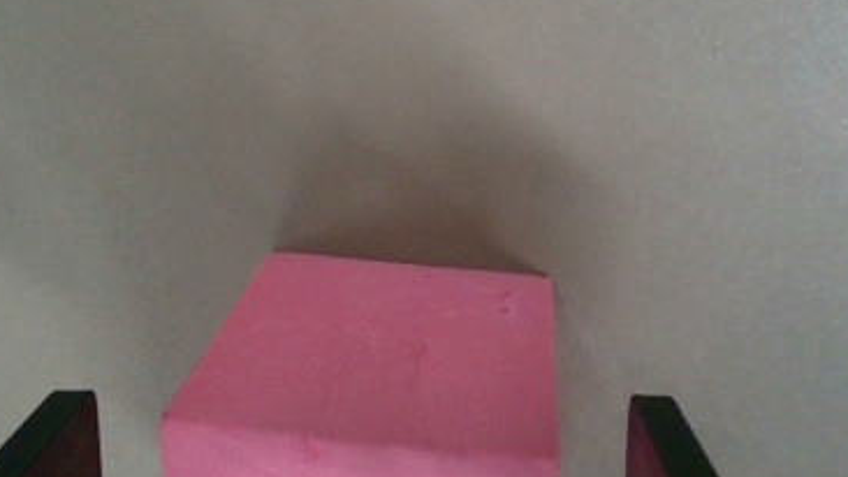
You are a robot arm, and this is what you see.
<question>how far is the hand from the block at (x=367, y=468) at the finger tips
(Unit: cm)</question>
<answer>3.5 centimetres.</answer>
